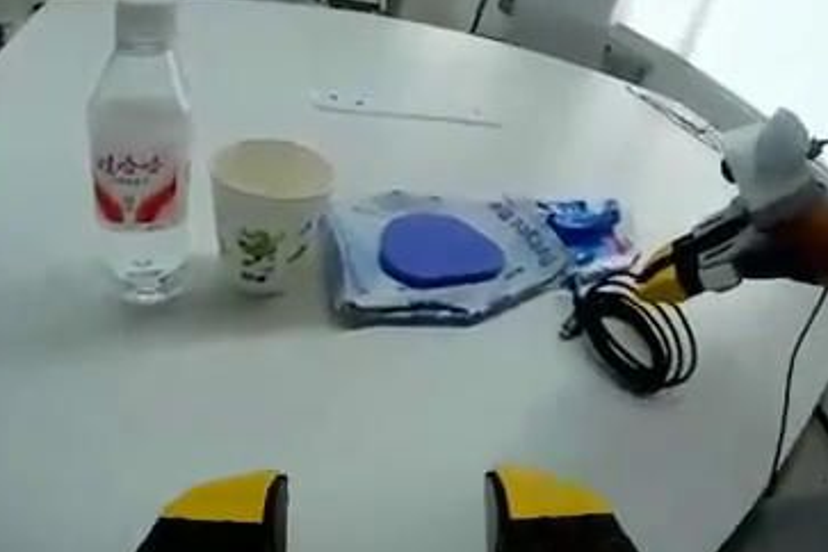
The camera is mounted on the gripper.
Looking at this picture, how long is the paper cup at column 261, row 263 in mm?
96
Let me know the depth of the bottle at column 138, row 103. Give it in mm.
189
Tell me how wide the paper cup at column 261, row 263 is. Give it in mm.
61
